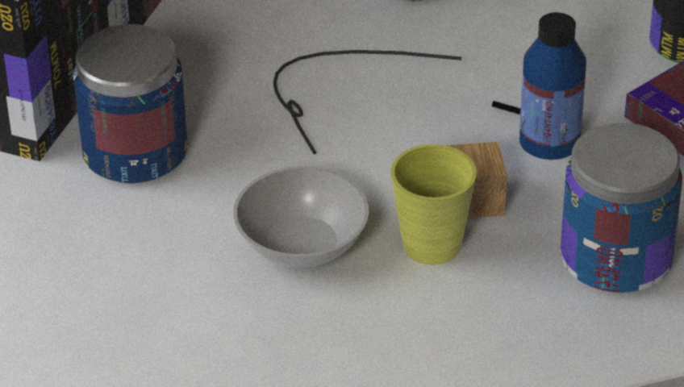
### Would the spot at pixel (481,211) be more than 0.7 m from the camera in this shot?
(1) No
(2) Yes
2

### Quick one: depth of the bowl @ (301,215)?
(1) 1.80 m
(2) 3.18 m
1

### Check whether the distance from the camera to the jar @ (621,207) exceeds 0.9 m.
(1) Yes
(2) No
1

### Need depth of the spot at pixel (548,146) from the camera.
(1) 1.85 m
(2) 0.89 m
1

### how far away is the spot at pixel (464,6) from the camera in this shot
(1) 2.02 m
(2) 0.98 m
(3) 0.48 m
1

